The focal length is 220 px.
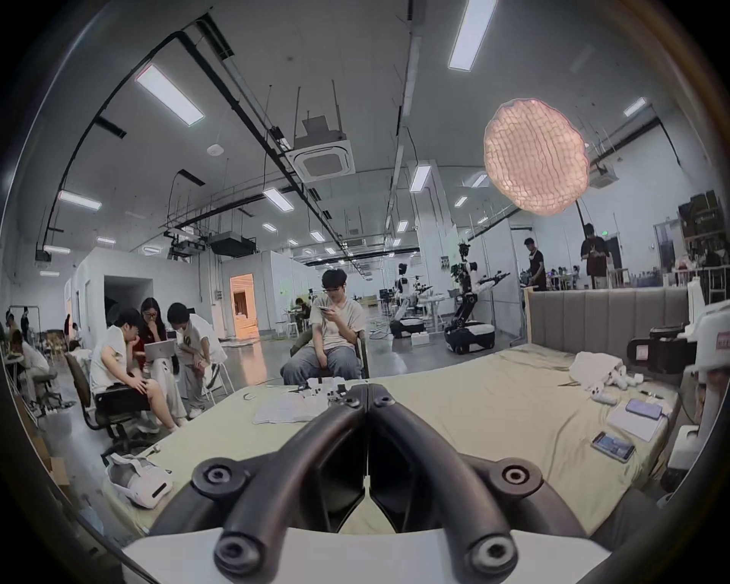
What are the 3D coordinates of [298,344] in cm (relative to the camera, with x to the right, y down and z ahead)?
(-55.1, 42.5, 168.0)

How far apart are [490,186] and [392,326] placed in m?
6.899

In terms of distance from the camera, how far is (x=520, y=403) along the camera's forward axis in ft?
1.996

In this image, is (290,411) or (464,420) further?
(290,411)

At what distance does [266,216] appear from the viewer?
7275 millimetres

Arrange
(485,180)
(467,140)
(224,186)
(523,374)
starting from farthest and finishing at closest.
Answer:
(485,180) → (224,186) → (467,140) → (523,374)

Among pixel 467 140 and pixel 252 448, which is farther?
pixel 467 140

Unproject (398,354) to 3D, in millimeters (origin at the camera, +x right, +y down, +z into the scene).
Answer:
(519, 985, 3302)

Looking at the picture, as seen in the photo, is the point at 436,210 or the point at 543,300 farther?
the point at 436,210

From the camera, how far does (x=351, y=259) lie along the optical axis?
809.6 cm

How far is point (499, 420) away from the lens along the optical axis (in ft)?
1.836

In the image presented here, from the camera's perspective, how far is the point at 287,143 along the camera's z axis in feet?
14.226

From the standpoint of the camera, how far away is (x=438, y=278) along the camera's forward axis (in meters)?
6.019

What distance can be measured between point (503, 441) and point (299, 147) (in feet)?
12.533

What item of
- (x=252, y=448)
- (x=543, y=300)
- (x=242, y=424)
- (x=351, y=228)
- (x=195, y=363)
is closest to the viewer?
(x=252, y=448)

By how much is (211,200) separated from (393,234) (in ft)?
22.706

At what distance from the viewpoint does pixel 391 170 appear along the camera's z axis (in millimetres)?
6325

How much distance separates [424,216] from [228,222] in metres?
6.683

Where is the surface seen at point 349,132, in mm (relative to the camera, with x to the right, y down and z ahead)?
(-403, -4140, 4590)

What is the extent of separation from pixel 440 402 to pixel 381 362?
2.335m

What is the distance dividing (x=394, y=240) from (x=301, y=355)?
7.246 m

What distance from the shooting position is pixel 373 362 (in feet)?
10.227

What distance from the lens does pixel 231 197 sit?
19.246 ft
